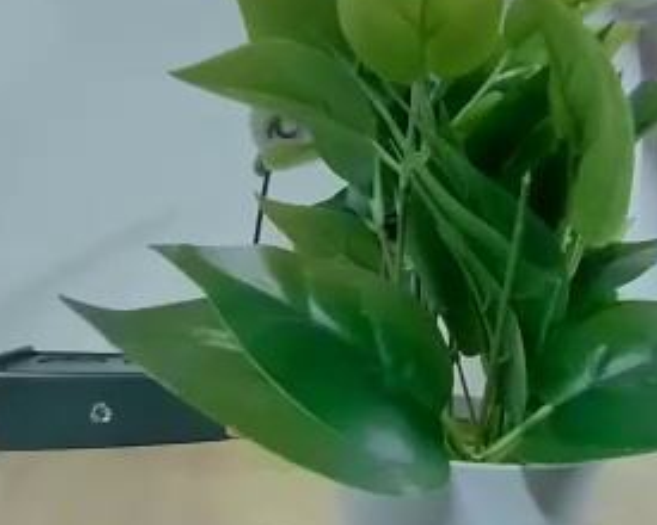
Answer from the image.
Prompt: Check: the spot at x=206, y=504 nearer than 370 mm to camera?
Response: Yes.

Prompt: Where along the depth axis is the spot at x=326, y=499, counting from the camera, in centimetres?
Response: 22.4 cm.

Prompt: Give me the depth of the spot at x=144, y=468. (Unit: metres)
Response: 0.270 m.

